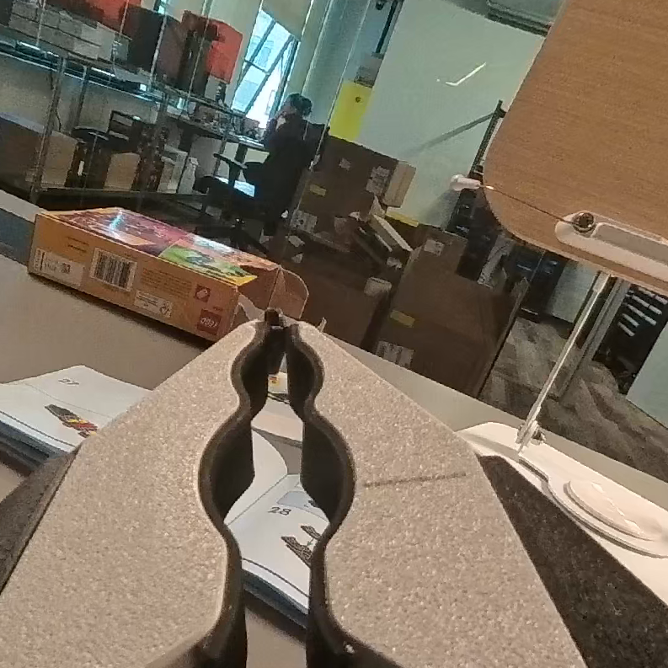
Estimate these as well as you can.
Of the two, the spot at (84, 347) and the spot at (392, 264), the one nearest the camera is the spot at (84, 347).
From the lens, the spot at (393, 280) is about 3.15 m away.
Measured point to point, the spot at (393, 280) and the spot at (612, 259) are 2.75 m apart.
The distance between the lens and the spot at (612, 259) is 0.41 m.
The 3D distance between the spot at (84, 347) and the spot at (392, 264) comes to 2.72 m.
